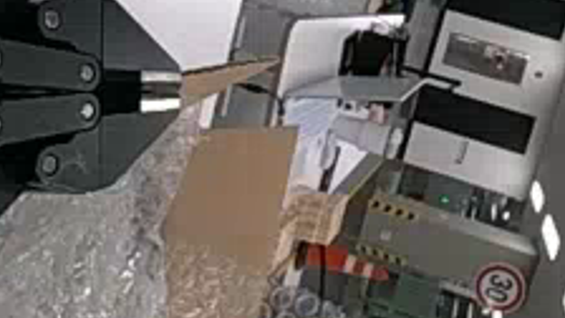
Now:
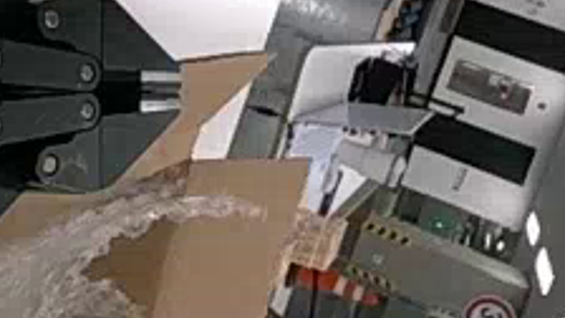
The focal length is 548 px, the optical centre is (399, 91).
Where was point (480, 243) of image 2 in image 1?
[486, 214]
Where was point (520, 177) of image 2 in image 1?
[522, 147]
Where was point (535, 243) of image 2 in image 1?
[541, 210]
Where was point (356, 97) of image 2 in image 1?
[348, 70]
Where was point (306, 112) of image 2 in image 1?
[296, 87]
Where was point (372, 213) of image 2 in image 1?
[376, 191]
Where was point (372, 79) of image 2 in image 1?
[361, 52]
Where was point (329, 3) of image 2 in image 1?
out of view
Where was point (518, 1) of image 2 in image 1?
out of view
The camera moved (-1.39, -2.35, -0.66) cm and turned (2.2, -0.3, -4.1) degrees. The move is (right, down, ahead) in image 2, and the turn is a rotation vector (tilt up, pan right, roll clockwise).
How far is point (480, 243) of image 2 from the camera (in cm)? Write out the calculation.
Same point in image 1: (486, 214)
Lens distortion: small
Corrected for the turn = (486, 214) rotated by (-2.2, 0.3, 4.1) degrees = (480, 242)
Parallax in y = 242 - 243 = -1 px, too small to triangulate
Depth ≈ 1078.7 cm
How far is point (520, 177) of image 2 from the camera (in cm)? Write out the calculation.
Same point in image 1: (522, 147)
Lens distortion: small
Corrected for the turn = (522, 147) rotated by (-2.2, 0.3, 4.1) degrees = (521, 177)
Parallax in x = 521 - 520 = 1 px, too small to triangulate
Depth ≈ 1067.7 cm
